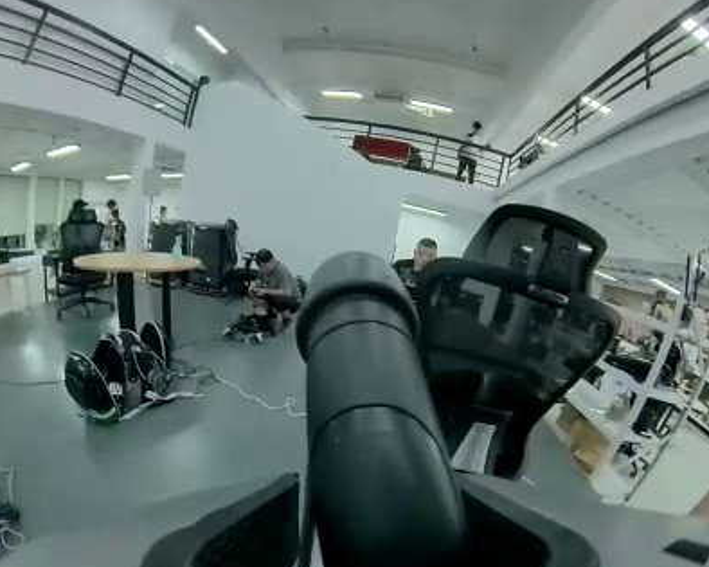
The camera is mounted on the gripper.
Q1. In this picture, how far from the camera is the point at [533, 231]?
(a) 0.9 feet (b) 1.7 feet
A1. b

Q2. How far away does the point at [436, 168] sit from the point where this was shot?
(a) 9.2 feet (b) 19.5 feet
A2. b

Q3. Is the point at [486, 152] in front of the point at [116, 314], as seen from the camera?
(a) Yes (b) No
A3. b

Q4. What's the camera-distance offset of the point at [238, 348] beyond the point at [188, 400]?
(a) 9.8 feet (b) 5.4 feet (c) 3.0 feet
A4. c

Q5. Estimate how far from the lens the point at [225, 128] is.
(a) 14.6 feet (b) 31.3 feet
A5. a

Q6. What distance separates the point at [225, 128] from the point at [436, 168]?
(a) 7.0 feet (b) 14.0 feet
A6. b

